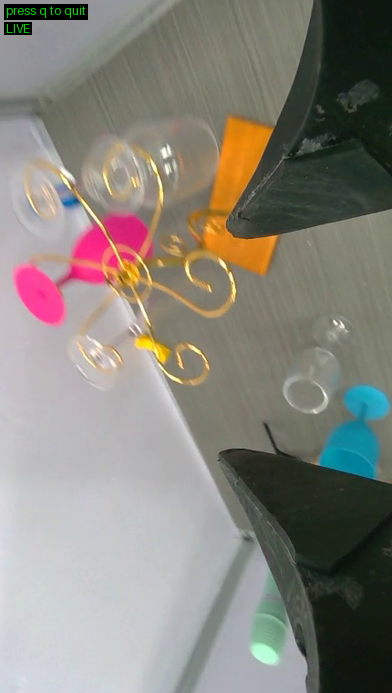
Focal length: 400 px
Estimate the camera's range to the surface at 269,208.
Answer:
Looks like 116 millimetres.
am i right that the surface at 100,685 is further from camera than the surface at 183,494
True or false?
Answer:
false
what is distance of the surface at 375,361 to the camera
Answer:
It's roughly 652 millimetres from the lens.
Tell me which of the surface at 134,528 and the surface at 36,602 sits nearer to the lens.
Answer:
The surface at 36,602 is nearer the lens.
